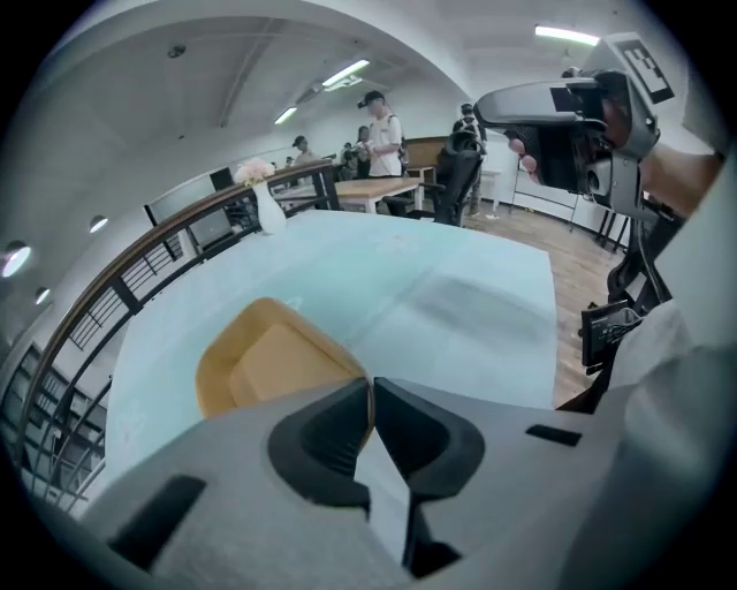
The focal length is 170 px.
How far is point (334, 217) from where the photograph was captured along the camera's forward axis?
24.66 inches

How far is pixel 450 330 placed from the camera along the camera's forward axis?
19.2 centimetres

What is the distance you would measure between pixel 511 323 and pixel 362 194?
113.3 centimetres

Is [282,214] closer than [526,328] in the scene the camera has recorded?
No

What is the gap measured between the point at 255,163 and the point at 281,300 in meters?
0.534

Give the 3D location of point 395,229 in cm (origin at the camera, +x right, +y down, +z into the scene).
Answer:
(7.6, -17.2, 44.8)

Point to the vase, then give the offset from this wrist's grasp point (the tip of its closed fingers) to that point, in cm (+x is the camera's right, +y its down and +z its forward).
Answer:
[267,209], offset (-38.9, -37.7, 46.3)

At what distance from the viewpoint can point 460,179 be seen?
826 millimetres

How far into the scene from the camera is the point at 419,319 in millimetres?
212

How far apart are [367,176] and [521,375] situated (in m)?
2.135

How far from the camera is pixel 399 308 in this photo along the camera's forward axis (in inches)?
9.11

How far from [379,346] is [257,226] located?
89.9 centimetres

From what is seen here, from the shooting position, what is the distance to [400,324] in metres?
0.211

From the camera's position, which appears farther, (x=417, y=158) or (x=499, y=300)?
(x=417, y=158)

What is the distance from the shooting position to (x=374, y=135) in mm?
1374

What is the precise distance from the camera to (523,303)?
0.200 m

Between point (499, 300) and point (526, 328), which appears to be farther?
point (499, 300)

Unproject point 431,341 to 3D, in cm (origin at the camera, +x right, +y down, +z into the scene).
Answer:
(7.2, 5.4, 18.6)

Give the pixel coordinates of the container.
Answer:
(261, 363)
